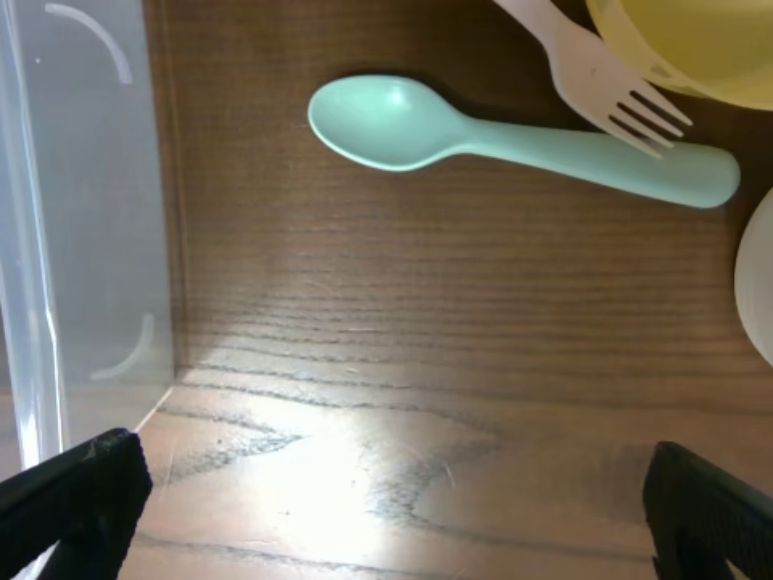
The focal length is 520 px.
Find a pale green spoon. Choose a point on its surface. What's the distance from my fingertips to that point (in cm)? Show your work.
Where the fingertips would meet: pixel (387, 480), depth ≈ 9.5 cm
Pale green spoon: pixel (384, 120), depth ≈ 18.9 cm
Forward = object depth - fingertip depth = 18.9 - 9.5 = 9.4 cm
Right of the fingertips ≈ -0.1 cm
Down from the fingertips ≈ -9.6 cm
Total distance = √(forward² + right² + down²) = √(9.4² + (-0.1)² + (-9.6)²) = 13.4 cm
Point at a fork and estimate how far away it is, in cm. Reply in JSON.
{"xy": [598, 86], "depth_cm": 18.9}
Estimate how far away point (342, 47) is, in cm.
19.3
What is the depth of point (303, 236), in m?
0.208
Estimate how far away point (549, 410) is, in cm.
21.9
